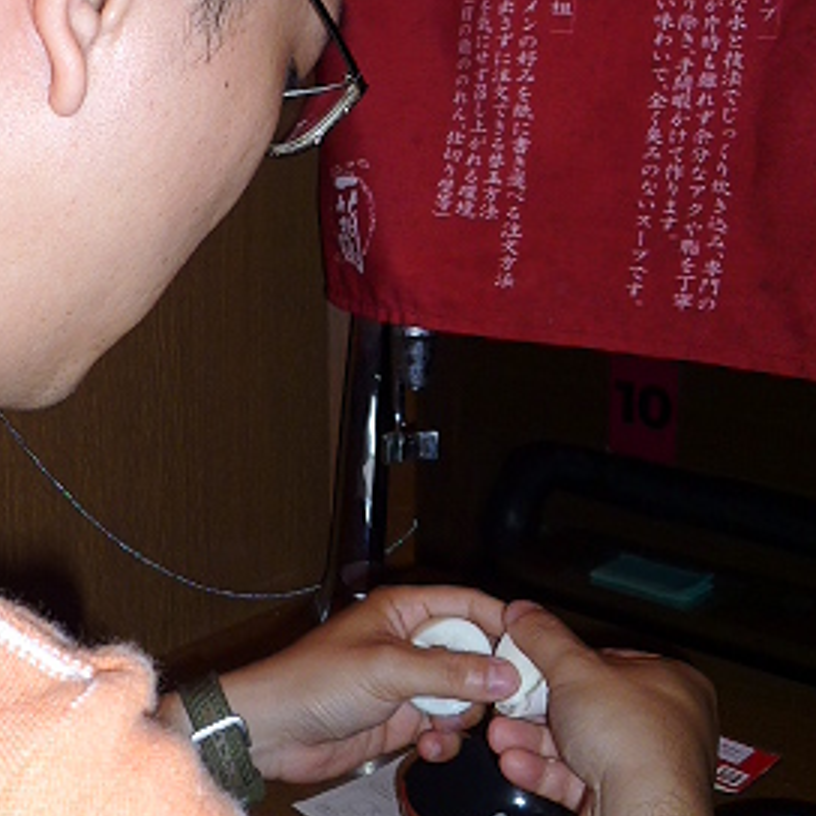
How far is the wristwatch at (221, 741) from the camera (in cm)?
61.7
